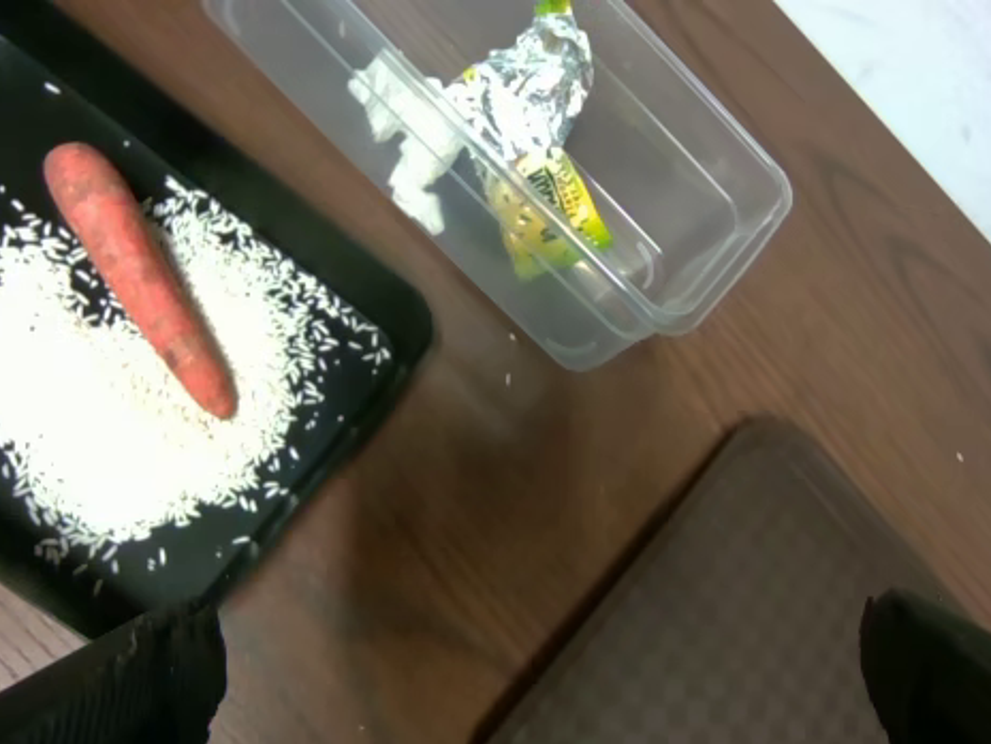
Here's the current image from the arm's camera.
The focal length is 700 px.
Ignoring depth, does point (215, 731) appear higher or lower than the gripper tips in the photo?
Lower.
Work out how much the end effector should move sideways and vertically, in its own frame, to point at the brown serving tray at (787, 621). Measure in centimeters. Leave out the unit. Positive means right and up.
(14.1, -21.8)
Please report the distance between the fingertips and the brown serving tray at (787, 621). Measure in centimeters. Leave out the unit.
34.1
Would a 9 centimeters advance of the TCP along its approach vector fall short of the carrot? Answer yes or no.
Yes.
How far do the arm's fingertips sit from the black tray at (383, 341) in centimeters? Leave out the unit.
26.9
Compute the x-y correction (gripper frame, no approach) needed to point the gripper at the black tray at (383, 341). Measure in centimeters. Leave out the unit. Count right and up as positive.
(-7.7, -6.0)
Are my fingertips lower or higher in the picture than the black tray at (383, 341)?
Lower.
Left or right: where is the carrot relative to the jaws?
left
